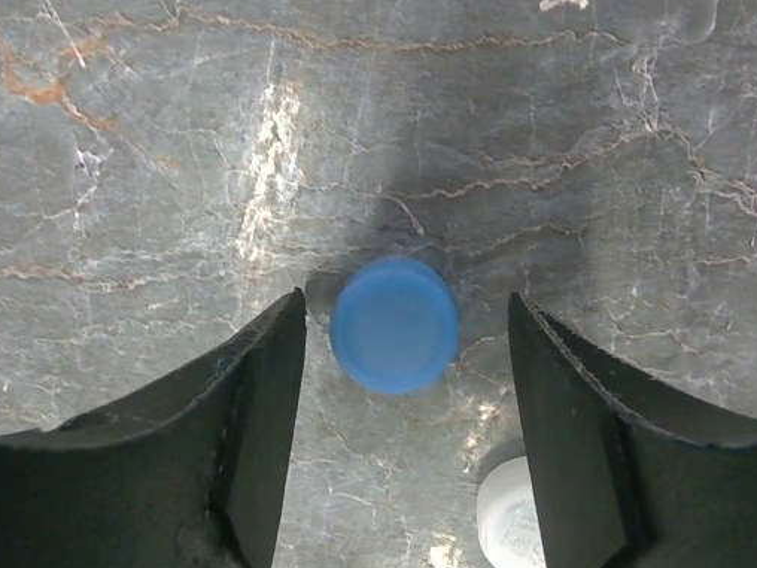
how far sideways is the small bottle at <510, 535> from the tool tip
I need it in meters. 0.027 m right
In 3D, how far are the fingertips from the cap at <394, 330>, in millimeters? 13 mm
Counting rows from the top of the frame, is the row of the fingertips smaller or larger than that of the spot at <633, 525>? smaller
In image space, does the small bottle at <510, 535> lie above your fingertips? no
